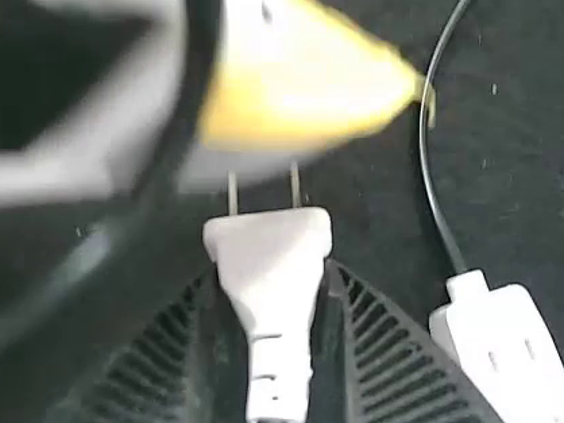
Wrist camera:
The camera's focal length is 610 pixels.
[request] Camera distance of the white two-prong plug located at (266,261)? [metres]
[reply] Around 0.123 m.
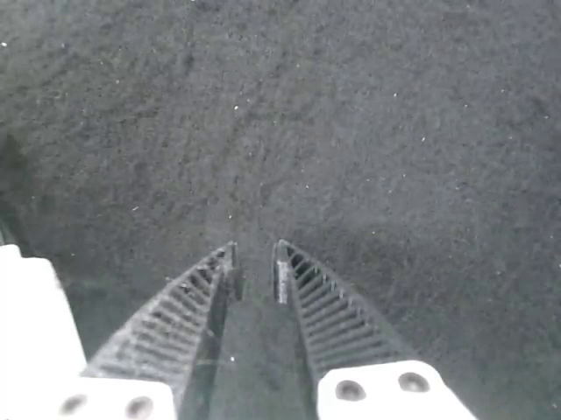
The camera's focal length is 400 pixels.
[request] Camera distance of the surface at (396,364)? [metres]
[reply] Around 0.080 m.
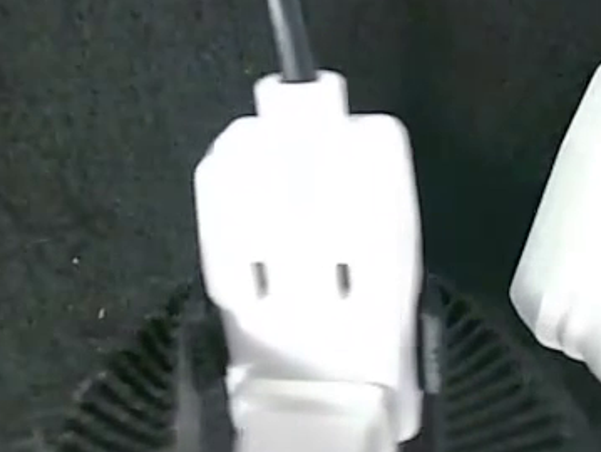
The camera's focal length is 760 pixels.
[request] Camera distance of the white slotted socket located at (307,205)? [metres]
[reply] Around 0.110 m.
